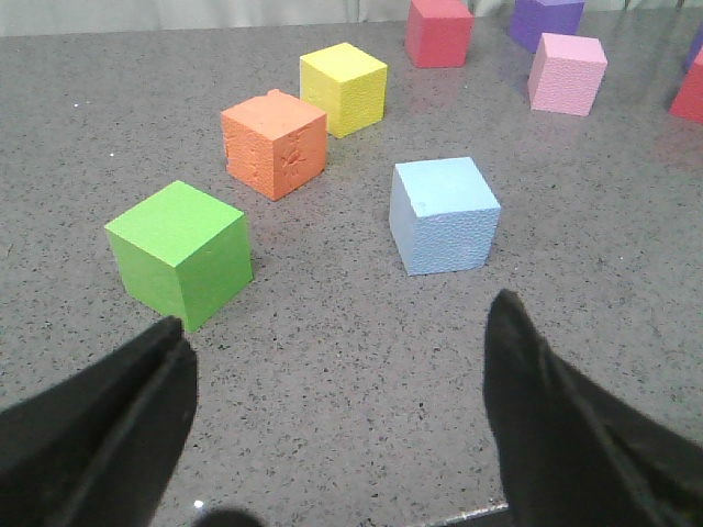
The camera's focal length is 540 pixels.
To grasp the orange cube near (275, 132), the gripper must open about 8.4 cm.
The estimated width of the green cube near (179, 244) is 9.1 cm.
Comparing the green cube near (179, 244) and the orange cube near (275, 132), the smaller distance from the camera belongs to the green cube.
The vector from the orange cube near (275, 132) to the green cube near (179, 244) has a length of 13.6 cm.
